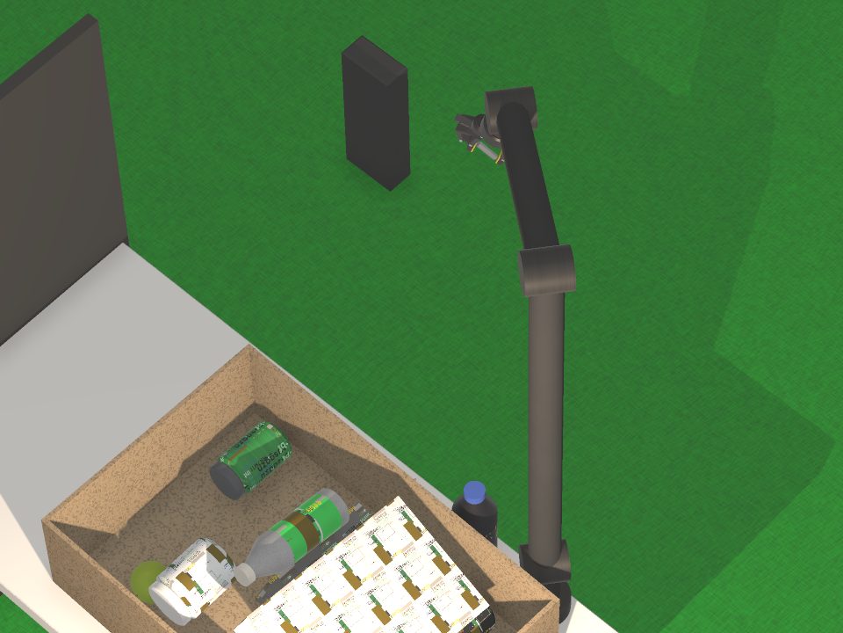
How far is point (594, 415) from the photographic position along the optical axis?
19.696ft

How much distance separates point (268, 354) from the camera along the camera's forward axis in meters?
6.078

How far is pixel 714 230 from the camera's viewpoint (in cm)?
620.8

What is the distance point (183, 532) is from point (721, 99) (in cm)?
163.3

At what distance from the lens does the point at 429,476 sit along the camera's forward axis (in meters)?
5.942

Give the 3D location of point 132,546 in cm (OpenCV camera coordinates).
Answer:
(-41.1, 32.6, 515.0)

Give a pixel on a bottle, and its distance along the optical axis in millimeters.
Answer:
(294, 536), 4963 millimeters

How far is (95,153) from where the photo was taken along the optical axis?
5227 mm

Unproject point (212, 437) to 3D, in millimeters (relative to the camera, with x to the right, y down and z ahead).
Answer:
(-300, 174, 5217)

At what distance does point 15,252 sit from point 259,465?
47.0 cm

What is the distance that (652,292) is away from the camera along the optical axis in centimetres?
613.9

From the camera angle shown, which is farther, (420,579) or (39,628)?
(39,628)

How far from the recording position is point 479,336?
19.992 ft

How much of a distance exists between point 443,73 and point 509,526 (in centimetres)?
93.2

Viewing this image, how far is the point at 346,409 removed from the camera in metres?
6.016

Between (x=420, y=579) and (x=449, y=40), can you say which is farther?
(x=449, y=40)

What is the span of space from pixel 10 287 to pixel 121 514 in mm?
385

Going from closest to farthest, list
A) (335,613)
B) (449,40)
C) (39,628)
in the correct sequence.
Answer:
(335,613)
(39,628)
(449,40)
